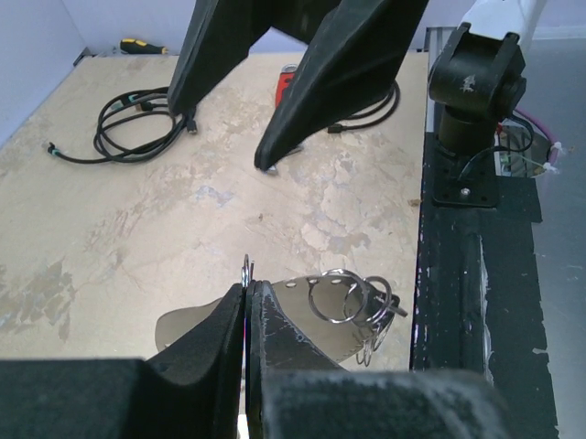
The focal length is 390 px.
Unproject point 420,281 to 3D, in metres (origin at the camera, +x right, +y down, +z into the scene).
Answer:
(0.132, 0.064, 0.414)

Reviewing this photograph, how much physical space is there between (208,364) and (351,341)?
1.082 ft

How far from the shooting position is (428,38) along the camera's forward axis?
68.6cm

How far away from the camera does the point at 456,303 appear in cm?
39.3

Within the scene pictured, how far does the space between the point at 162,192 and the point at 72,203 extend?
0.453 ft

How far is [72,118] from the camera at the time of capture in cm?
69.3

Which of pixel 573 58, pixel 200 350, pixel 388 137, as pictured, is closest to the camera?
pixel 200 350

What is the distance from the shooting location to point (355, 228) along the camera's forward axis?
0.467 meters

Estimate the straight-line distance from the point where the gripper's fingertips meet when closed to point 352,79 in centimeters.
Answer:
9.3

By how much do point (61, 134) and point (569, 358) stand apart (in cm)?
76.6

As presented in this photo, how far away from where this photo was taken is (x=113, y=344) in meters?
0.413

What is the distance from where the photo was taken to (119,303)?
1.455ft

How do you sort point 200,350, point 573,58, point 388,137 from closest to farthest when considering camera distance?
1. point 200,350
2. point 388,137
3. point 573,58

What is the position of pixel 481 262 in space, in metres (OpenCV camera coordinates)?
(0.193, 0.045, 0.413)

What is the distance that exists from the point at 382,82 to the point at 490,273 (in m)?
0.298

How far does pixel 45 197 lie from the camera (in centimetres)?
57.3

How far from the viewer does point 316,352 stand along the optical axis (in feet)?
0.281

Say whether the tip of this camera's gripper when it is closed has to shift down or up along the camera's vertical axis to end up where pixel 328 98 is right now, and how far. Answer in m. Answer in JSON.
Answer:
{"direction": "up", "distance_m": 0.074}

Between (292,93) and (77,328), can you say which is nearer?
(292,93)

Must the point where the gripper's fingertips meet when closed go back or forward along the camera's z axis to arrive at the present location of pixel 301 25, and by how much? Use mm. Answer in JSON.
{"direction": "forward", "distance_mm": 44}

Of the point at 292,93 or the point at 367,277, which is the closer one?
the point at 292,93

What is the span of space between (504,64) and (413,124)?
0.600 ft

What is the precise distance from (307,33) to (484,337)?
31.6 cm

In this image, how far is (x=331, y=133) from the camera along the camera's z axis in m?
0.572

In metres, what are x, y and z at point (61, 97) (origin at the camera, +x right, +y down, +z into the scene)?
(-0.452, -0.239, 0.744)

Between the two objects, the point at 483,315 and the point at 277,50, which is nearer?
the point at 483,315

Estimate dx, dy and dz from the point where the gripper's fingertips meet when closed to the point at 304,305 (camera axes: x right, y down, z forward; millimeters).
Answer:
(27, 65, 268)
